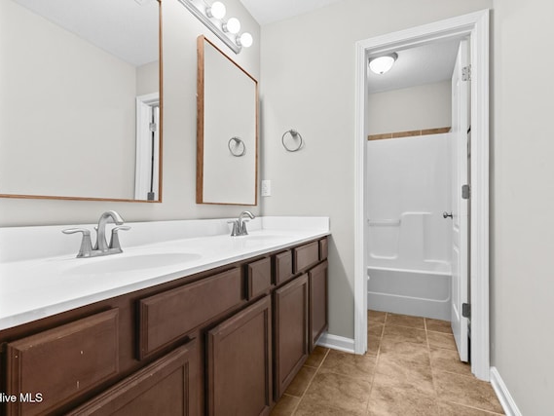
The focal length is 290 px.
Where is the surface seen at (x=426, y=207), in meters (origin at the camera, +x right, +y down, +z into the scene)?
(1.55, -0.01, 3.09)

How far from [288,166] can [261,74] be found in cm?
77

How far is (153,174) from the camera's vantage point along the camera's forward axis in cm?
134

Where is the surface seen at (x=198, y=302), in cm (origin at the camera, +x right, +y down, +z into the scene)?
(-22, 26, 79)

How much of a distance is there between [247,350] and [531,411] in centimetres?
115

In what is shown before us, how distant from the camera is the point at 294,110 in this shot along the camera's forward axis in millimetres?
2133

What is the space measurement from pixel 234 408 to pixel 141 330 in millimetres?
549

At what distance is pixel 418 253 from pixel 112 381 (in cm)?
310

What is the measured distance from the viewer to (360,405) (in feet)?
4.64

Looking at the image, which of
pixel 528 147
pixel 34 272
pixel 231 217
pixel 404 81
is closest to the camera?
pixel 34 272

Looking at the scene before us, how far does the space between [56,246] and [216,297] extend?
583mm

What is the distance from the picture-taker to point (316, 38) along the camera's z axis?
2.07 meters

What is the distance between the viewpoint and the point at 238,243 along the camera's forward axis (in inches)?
54.1

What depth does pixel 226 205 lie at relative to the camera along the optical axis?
186 cm

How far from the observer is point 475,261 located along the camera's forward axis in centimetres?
170

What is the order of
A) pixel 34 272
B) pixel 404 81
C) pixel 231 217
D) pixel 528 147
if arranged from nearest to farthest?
pixel 34 272, pixel 528 147, pixel 231 217, pixel 404 81

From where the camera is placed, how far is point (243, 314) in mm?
1017

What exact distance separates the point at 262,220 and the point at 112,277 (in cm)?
162

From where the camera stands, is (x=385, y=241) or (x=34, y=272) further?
(x=385, y=241)

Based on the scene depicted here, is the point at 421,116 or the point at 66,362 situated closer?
the point at 66,362

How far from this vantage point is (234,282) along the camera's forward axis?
3.14 ft

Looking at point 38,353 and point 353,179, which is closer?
point 38,353

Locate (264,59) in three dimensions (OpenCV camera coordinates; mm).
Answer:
(-101, -1148, 2261)
